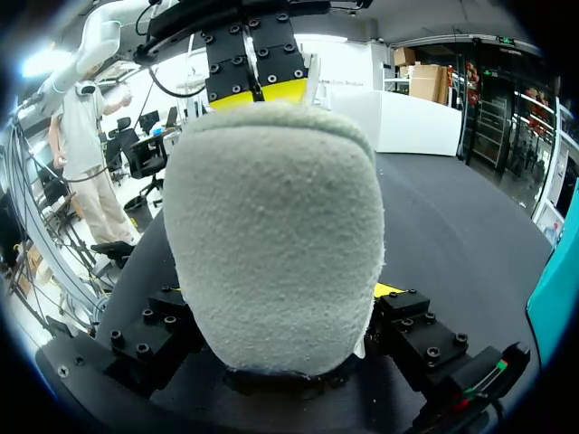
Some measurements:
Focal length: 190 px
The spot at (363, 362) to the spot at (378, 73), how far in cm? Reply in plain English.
~536.4 cm
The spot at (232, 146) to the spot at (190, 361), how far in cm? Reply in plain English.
~12.9 cm
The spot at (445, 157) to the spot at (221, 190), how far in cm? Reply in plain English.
~58.5 cm
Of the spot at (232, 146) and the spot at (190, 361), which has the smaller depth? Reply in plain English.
The spot at (232, 146) is the nearer one.
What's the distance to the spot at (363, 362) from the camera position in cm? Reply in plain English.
It's roughly 8.0 cm from the lens.
